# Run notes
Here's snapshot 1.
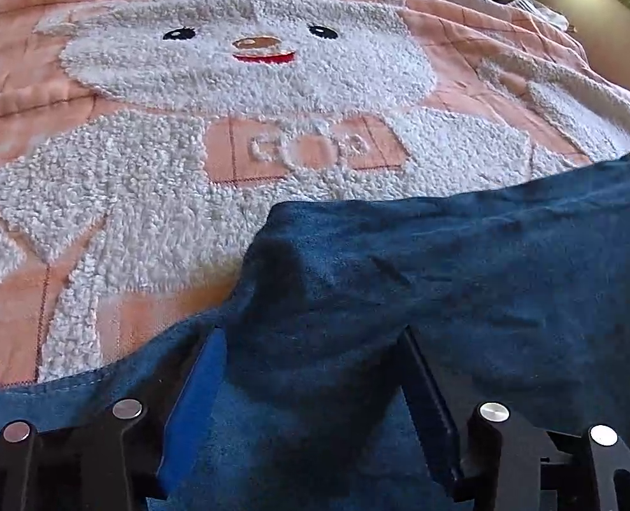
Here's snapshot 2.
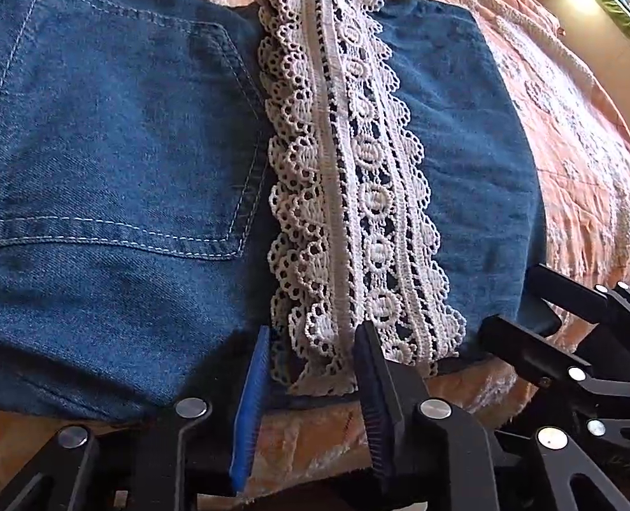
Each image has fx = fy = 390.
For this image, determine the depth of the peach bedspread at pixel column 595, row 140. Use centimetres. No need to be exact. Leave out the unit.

35

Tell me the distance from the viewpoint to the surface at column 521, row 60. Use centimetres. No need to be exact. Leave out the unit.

34

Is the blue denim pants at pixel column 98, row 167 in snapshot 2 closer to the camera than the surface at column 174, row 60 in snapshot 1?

Yep

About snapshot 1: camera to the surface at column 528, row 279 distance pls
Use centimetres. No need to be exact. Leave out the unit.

14

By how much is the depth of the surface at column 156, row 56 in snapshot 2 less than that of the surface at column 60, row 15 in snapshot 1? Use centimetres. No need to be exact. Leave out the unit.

13

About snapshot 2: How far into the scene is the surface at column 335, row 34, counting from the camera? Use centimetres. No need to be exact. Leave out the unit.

15

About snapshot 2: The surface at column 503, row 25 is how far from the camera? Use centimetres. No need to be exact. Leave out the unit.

37

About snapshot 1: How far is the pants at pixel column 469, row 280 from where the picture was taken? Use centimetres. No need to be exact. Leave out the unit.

14

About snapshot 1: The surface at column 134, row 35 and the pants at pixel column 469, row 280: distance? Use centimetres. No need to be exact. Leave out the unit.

27

